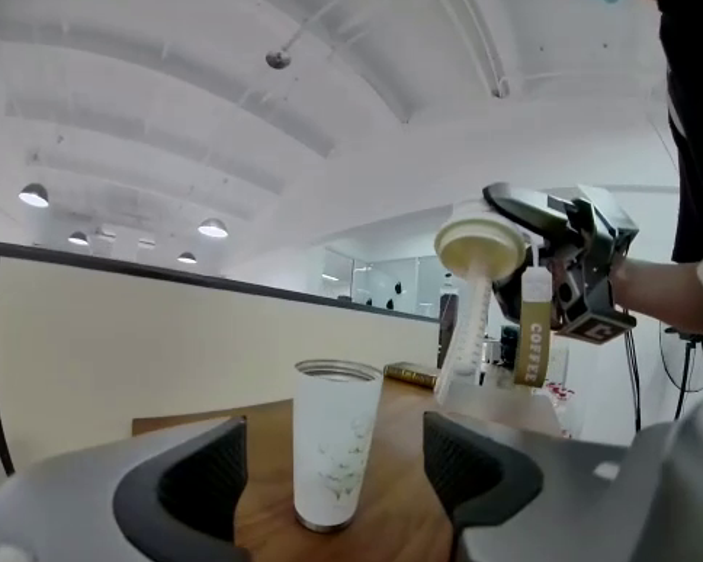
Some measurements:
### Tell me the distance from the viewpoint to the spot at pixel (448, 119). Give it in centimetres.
228.7 cm

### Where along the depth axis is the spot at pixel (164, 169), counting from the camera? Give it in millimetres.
3107 mm

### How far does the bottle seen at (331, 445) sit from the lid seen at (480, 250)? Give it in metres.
0.208 m

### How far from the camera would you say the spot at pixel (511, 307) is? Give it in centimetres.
20.3 cm

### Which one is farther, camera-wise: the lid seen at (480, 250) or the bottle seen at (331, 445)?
The lid

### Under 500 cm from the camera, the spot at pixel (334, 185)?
Yes

